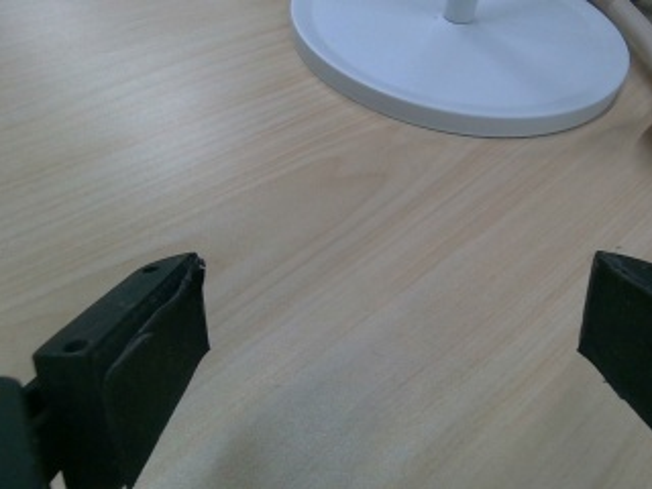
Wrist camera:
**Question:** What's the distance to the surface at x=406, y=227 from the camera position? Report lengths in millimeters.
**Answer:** Approximately 182 millimeters.

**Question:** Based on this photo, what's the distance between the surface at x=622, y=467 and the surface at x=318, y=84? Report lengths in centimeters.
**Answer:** Approximately 21.2 centimeters.

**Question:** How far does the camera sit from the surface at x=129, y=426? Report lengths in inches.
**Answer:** Approximately 2.7 inches.

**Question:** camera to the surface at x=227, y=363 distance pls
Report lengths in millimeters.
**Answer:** Approximately 146 millimeters.

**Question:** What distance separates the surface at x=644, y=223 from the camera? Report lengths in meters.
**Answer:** Approximately 0.188 meters.

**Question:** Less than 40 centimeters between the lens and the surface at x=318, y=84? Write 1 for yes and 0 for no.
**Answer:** 1

